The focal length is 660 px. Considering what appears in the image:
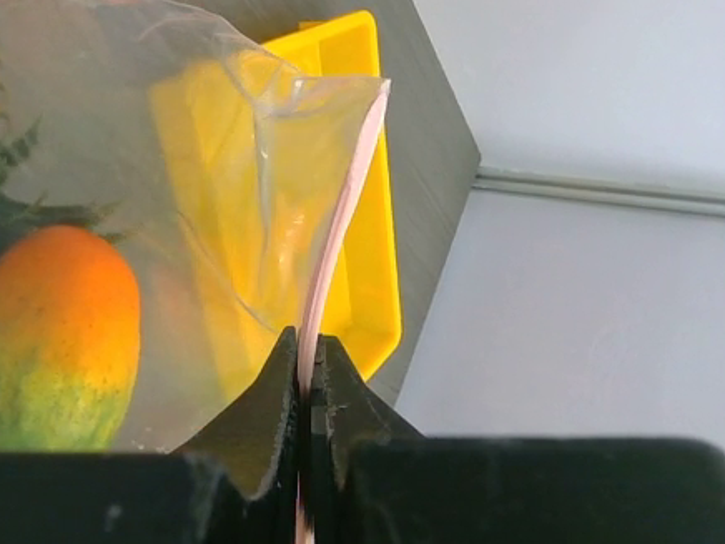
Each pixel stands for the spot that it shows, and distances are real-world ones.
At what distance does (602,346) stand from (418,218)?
0.31m

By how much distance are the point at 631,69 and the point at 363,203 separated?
14.31 inches

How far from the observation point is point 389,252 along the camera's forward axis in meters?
0.71

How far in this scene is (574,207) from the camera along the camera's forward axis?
102.4 centimetres

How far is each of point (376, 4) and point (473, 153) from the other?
370 millimetres

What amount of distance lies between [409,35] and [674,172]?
0.42 meters

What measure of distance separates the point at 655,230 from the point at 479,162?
281mm

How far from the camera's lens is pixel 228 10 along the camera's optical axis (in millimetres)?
528

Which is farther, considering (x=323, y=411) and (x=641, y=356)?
(x=641, y=356)

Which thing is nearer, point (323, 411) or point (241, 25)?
point (323, 411)

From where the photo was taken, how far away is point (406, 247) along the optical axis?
2.905 feet

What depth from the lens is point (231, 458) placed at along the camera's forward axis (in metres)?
0.08

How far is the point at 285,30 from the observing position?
0.59 metres

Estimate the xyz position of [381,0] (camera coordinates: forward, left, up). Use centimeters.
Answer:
(72.6, -2.1, 30.2)

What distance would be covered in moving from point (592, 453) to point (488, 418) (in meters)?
0.93

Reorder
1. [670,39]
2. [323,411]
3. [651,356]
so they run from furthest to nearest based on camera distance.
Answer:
1. [651,356]
2. [670,39]
3. [323,411]

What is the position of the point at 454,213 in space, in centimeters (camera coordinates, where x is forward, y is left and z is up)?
(101.0, -14.0, 8.9)

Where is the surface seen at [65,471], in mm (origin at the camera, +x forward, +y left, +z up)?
(33, 15, -10)

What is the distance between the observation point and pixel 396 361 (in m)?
0.93

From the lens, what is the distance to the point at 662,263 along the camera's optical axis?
0.94 meters

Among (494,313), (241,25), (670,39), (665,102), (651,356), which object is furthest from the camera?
(494,313)

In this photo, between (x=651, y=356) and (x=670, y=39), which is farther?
(x=651, y=356)

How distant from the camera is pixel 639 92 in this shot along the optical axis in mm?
809
